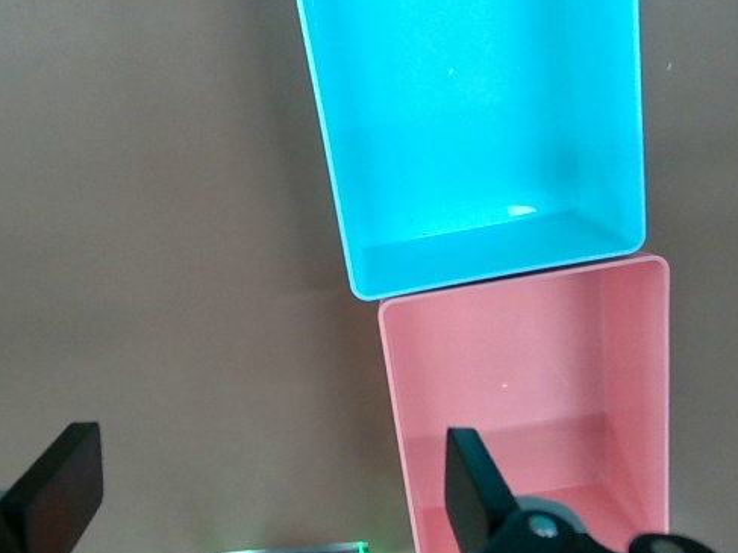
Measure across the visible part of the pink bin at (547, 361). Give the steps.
True span ≈ 26.5 cm
Opposite edges: (398, 442), (667, 396)
Apparent span = sqrt((667 - 398)^2 + (442 - 396)^2) = 273 px
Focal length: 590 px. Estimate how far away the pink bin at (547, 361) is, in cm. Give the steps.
Distance = focal length * true span / apparent span = 590 * 26.5 / 273 = 57.3 cm
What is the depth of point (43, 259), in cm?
57.7
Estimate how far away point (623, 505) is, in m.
0.612
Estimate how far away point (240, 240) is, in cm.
57.2
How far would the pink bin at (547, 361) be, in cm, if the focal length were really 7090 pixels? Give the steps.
Distance = focal length * true span / apparent span = 7090 * 26.5 / 273 = 688.2 cm
